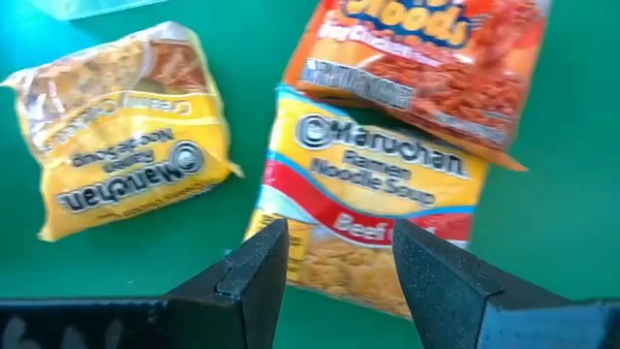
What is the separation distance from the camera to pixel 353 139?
172 mm

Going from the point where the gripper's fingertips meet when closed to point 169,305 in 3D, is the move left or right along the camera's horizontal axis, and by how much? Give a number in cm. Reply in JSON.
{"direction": "left", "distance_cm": 2.6}

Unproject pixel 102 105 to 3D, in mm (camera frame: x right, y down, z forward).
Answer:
(-133, -46, 196)

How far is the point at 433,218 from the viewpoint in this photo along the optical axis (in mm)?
165

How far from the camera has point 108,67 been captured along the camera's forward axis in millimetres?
195

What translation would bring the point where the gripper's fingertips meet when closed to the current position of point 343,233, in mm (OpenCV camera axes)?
(6, 10, 56)

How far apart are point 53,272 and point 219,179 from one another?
14.8cm

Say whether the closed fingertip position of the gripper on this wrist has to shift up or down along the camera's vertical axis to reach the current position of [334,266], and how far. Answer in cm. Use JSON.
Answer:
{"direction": "down", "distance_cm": 2.7}

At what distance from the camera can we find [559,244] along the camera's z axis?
0.188m

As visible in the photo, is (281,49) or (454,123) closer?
(454,123)

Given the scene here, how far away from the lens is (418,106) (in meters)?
0.170

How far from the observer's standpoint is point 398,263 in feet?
0.328

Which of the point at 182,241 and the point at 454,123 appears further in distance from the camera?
the point at 182,241

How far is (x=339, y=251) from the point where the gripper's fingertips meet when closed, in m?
0.059

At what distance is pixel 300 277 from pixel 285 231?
0.076m

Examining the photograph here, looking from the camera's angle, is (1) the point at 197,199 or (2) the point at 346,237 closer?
(2) the point at 346,237

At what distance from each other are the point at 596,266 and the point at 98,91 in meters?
0.322

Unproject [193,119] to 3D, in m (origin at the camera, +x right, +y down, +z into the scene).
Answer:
(-0.075, -0.036, 0.196)

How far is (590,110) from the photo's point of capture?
0.639 ft

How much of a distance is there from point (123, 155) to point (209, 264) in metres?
0.089

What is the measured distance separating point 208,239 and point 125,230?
64 millimetres

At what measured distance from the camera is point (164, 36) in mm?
196

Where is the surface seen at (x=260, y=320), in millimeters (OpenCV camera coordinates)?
(-12, 33, 72)

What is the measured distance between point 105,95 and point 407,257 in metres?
0.203

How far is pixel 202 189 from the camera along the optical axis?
21.0 centimetres
